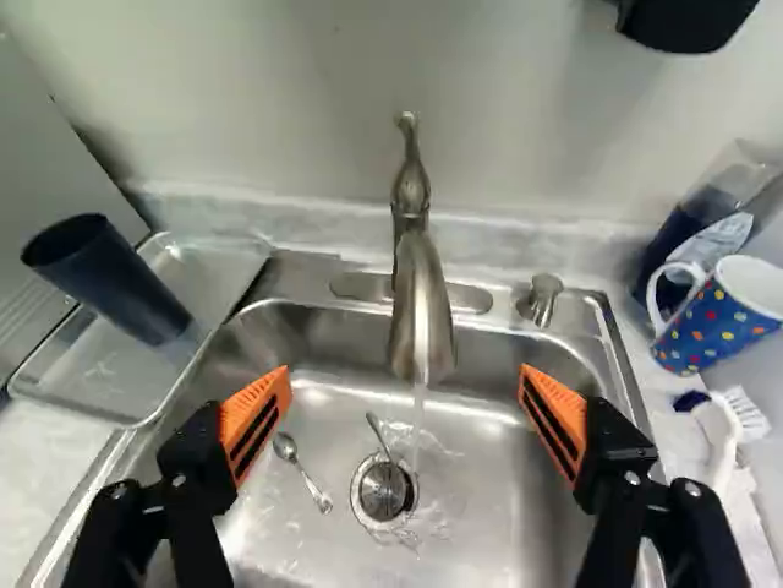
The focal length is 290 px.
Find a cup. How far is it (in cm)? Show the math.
Pixel: (114, 282)
Endpoints: (99, 314), (138, 255)
Apparent size = sqrt((138 - 99)^2 + (314 - 255)^2) = 71 px
True size ≈ 8.4 cm
Distance from the camera = focal length * true size / apparent size = 290 * 8.4 / 71 = 34.3 cm
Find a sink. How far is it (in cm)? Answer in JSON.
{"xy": [514, 491], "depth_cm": 48.2}
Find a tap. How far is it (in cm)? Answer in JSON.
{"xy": [419, 308], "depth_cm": 20.7}
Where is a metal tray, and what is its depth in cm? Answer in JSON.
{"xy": [104, 369], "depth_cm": 38.7}
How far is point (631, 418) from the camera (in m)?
0.353
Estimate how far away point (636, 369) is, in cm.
38.9
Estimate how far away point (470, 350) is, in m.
0.471
